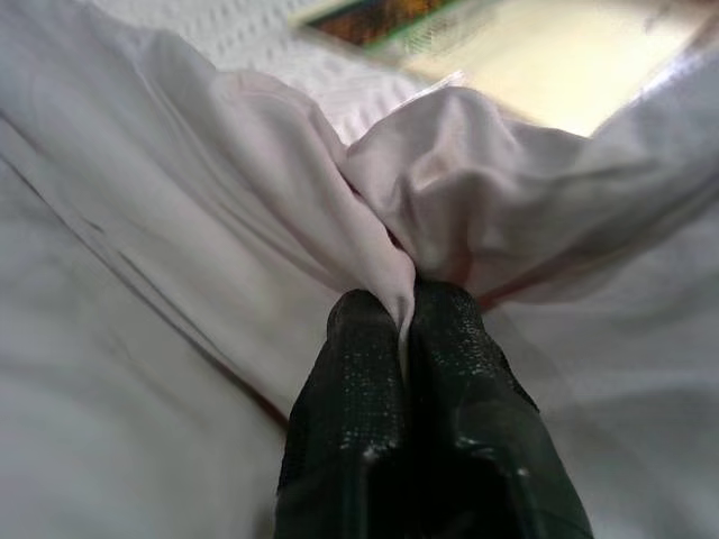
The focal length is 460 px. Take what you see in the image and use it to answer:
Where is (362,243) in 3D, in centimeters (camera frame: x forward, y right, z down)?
(8.8, 0.0, -0.5)

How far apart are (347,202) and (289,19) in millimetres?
404

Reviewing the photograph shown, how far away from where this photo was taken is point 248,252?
12.3 centimetres

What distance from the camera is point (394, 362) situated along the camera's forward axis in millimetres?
66

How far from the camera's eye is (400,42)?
368 millimetres

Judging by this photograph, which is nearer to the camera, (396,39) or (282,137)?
(282,137)

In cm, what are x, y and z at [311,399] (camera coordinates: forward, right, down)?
(6.2, -0.7, 1.8)

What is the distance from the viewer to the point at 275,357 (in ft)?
0.359

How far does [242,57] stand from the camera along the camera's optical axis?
39.6 cm

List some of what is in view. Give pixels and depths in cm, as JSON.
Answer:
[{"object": "grey sheet", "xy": [226, 226], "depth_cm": 12.8}]

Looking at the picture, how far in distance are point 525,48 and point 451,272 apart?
0.317 meters

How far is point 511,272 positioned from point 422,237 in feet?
0.062

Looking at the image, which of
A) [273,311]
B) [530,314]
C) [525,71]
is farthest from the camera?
[525,71]

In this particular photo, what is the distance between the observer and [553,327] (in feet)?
0.287

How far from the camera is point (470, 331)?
0.069m

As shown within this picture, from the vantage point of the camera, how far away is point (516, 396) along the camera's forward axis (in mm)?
60

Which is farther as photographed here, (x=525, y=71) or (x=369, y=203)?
(x=525, y=71)

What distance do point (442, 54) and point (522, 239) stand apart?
30.8 centimetres
